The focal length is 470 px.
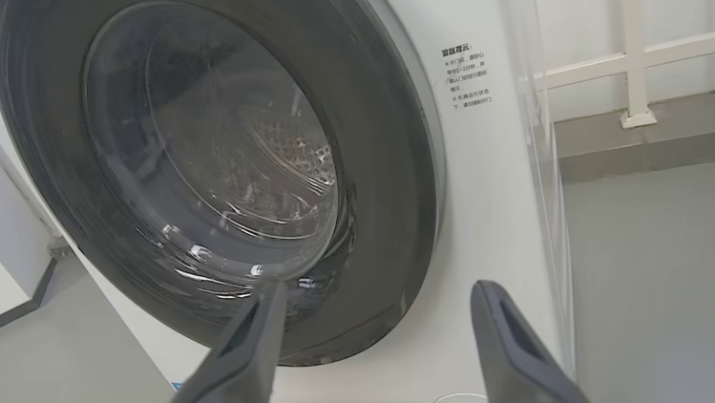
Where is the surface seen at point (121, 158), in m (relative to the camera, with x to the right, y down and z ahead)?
(-0.262, -0.048, 0.525)

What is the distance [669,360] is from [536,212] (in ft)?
1.306

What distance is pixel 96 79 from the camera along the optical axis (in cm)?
47.2

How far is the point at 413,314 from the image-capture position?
46.9cm

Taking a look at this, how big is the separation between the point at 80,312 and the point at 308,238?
1.216 m

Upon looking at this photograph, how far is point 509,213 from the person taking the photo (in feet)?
1.250

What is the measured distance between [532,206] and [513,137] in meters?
0.060

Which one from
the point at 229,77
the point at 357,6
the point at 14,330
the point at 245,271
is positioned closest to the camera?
the point at 357,6

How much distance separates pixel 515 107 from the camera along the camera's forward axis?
342mm

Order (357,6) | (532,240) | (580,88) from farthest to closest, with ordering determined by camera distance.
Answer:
1. (580,88)
2. (532,240)
3. (357,6)

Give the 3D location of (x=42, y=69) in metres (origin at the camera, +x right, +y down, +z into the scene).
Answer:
(-0.297, -0.125, 0.444)

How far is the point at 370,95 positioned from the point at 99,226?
14.99 inches

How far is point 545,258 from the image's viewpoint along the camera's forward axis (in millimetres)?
392

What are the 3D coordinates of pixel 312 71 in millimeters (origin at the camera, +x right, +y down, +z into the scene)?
(-32, -94, 343)

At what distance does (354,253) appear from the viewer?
416 millimetres

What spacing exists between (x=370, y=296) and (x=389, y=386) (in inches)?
6.84

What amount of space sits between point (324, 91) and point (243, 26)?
78 millimetres

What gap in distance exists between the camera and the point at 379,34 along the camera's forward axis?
29.9 cm

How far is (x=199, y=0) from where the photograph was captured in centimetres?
35.4

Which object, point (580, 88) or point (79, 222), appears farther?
point (580, 88)

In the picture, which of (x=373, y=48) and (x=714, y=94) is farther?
(x=714, y=94)

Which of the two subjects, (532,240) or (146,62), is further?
(146,62)

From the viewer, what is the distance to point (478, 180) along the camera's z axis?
37.6cm
